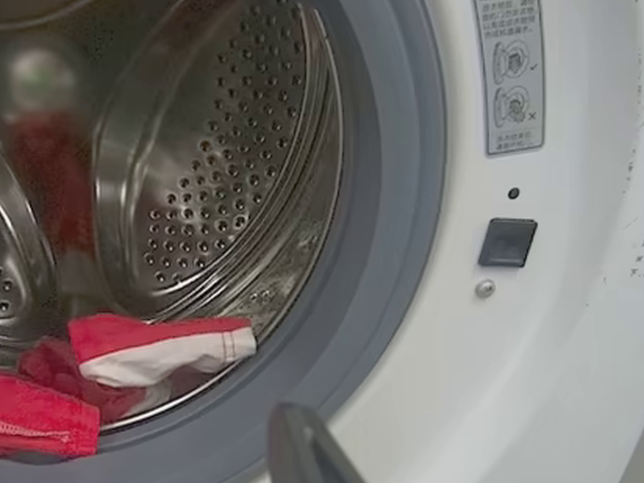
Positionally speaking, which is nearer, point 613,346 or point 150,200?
point 613,346

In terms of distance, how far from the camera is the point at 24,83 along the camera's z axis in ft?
2.06

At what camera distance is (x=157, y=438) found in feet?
1.33

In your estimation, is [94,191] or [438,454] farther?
[94,191]

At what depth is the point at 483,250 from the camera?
37.4 cm

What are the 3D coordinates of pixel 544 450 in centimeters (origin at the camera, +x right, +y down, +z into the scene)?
(10.9, 10.6, 40.6)

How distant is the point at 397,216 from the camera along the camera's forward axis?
1.155 feet

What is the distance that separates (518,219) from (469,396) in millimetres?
91

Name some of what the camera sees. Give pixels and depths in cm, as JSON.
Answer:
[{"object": "clothes", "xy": [44, 369], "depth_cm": 43.5}]

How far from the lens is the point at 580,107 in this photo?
0.36 metres

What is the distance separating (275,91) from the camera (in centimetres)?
67.3

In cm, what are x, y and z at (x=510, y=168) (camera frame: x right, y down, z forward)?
(7.8, -2.9, 36.5)

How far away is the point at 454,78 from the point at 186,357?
196 mm

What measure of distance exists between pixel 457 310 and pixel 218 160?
1.164ft

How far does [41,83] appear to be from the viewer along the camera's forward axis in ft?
2.07

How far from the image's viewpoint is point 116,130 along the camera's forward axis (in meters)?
0.65

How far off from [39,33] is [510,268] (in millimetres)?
430
